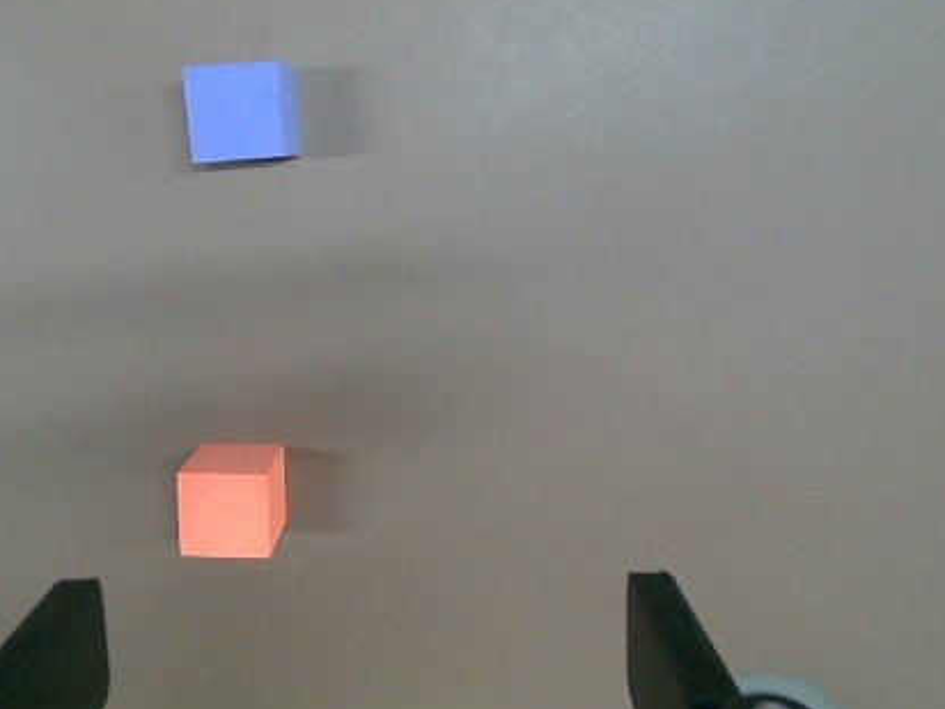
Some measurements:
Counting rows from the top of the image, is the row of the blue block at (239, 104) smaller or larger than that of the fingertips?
smaller
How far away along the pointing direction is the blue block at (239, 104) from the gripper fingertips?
404 mm
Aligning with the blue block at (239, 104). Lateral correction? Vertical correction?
101 mm left; 115 mm up
